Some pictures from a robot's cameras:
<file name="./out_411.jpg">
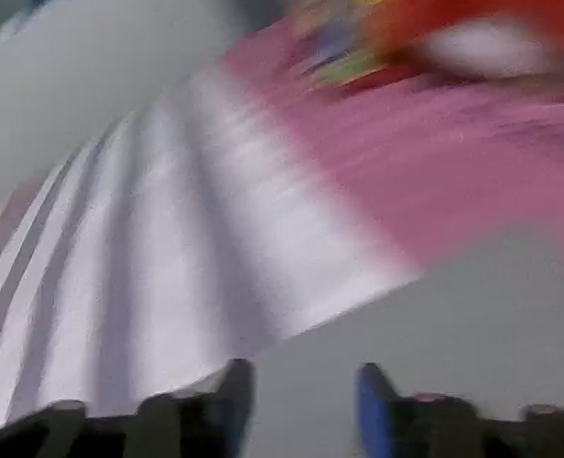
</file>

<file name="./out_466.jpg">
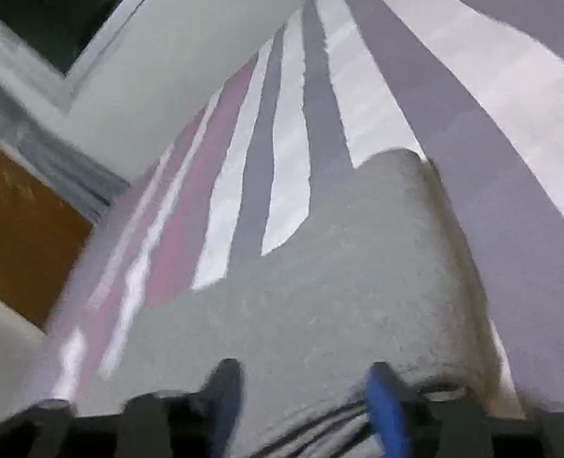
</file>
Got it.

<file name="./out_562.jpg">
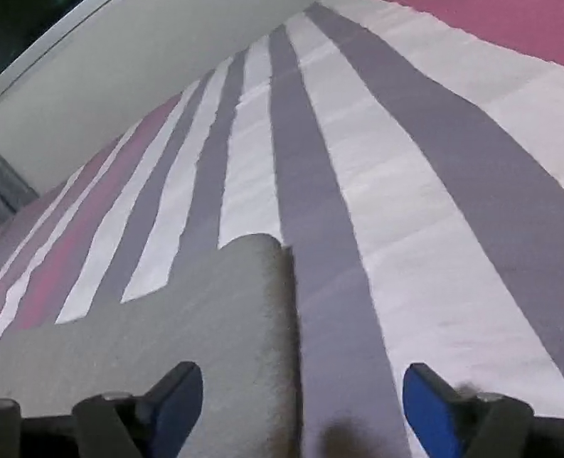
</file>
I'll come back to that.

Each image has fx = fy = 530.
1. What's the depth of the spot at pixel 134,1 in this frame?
78.5 inches
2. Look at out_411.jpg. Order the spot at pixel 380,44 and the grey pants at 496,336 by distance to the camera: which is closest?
the grey pants at 496,336
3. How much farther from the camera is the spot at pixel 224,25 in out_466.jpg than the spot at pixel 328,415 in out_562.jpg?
73.8 inches
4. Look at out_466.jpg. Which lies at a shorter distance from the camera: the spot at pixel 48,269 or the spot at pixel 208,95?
the spot at pixel 208,95
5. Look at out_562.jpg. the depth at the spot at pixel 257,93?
28.9 inches
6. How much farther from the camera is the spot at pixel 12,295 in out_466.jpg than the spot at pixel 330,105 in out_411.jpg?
85.0 inches
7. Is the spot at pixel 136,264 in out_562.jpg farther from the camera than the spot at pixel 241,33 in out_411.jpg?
nope
